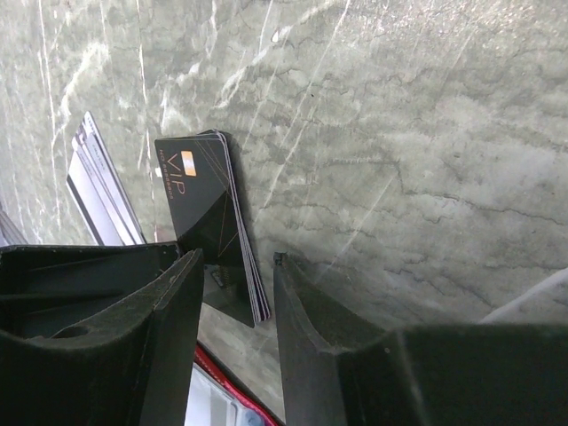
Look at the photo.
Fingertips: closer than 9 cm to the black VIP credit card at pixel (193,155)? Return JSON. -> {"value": true}
